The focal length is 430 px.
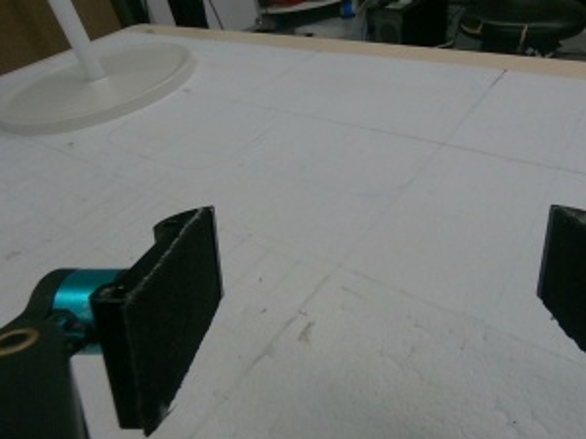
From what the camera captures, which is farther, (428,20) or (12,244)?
(428,20)

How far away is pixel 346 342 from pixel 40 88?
481 mm

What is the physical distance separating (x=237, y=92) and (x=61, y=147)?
0.524 feet

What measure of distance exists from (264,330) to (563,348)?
121mm

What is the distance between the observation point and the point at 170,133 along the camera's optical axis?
1.202 ft

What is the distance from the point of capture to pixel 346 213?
0.240 m

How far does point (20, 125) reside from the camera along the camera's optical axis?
42.1 centimetres

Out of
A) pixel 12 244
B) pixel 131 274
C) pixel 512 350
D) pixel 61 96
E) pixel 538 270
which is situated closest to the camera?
pixel 131 274

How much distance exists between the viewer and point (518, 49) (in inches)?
38.92

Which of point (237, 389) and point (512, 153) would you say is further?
point (512, 153)

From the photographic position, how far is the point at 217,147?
33.0 centimetres

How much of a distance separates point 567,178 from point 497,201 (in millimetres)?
45

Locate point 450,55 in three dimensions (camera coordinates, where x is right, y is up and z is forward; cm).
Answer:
(14.9, 15.5, 38.6)

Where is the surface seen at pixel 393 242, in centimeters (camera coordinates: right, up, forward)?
(5.2, -1.2, 21.4)

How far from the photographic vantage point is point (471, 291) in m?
0.181

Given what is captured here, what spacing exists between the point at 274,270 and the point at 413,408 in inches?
3.77

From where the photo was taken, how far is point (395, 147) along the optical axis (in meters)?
0.281

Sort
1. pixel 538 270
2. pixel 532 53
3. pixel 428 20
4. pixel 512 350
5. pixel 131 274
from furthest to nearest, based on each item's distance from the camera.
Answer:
pixel 428 20 > pixel 532 53 > pixel 538 270 > pixel 512 350 > pixel 131 274

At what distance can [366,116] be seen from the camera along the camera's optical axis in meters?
0.323

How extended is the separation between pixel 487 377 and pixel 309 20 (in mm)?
2992

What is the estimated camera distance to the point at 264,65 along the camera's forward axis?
1.490 feet

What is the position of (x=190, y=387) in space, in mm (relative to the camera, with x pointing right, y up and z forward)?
(-41, -68, 177)

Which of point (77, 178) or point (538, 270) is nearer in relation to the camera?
point (538, 270)
